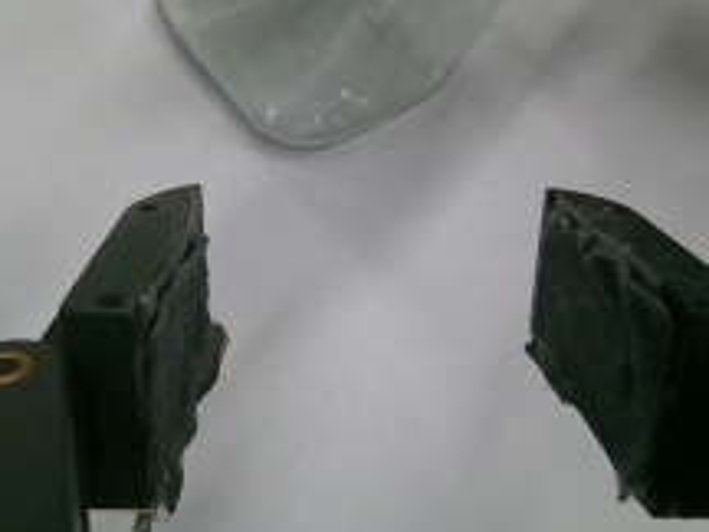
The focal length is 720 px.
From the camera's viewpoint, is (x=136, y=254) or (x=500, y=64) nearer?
(x=136, y=254)

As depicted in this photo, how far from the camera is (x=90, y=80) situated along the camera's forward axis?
174mm

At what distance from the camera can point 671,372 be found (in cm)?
7.8

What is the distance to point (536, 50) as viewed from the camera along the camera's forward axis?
0.240 m

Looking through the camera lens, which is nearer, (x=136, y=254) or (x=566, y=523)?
(x=136, y=254)

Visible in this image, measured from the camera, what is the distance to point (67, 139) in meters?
0.164

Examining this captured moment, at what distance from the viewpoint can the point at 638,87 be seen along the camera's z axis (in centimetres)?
25.0

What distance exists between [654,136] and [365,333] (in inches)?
5.23

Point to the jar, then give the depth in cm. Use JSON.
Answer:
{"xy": [326, 21], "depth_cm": 18.3}

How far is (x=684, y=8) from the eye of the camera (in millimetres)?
283

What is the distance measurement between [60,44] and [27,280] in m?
0.068

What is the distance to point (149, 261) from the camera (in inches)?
3.14

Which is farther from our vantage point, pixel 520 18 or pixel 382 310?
pixel 520 18

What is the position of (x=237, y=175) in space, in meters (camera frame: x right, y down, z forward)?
(-0.029, -0.023, 0.176)

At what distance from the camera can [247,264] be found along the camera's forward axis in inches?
6.51

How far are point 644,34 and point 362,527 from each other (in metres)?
0.211

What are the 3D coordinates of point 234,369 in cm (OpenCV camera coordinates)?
(-2.6, 2.2, 15.3)

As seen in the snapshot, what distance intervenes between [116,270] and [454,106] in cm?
15.5
